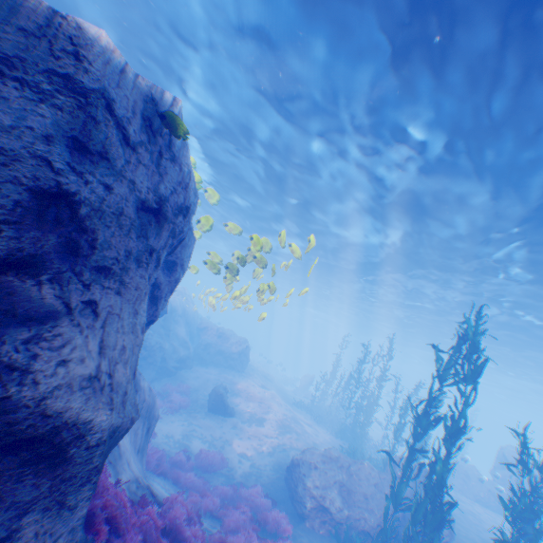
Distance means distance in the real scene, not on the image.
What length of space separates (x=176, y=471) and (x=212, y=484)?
5.06ft

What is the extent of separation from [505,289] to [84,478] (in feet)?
72.7

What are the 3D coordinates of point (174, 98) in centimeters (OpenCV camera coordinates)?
(-167, -295, 530)

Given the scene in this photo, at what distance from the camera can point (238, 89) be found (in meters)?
12.9

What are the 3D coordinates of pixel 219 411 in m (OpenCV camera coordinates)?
(-3.09, 8.35, 17.68)

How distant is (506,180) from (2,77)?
1404 centimetres

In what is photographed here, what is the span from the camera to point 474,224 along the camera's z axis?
14.3m

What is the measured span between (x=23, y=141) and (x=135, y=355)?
10.7ft

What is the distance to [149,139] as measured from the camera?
4.94 metres

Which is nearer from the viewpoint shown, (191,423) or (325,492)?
(325,492)

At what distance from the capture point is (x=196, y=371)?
71.6ft

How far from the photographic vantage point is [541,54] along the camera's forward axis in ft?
25.0

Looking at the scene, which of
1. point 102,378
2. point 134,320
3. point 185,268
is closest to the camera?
point 102,378

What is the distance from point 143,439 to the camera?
28.4 feet

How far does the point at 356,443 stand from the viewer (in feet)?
60.9

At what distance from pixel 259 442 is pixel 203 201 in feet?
64.5

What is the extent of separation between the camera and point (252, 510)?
11.0 m

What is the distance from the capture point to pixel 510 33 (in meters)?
7.52

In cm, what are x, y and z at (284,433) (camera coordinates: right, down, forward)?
(72, 928, 1701)

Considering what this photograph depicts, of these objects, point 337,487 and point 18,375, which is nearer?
point 18,375

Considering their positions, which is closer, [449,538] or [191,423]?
[449,538]

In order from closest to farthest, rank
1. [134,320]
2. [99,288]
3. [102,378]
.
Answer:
[102,378]
[99,288]
[134,320]

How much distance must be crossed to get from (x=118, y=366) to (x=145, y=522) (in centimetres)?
290
